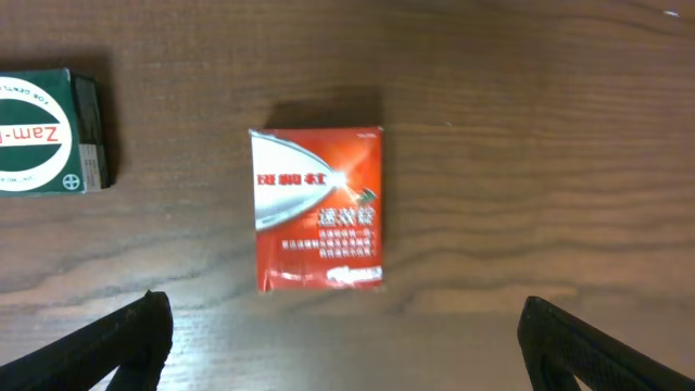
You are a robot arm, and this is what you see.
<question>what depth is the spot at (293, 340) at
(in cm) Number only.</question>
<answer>22.6</answer>
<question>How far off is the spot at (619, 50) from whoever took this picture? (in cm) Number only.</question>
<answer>23.0</answer>
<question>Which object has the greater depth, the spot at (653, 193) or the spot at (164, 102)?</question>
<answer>spot at (653, 193)</answer>
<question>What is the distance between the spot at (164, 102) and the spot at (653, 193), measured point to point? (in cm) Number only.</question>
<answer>32.6</answer>
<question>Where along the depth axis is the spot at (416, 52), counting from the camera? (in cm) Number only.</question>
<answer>21.7</answer>
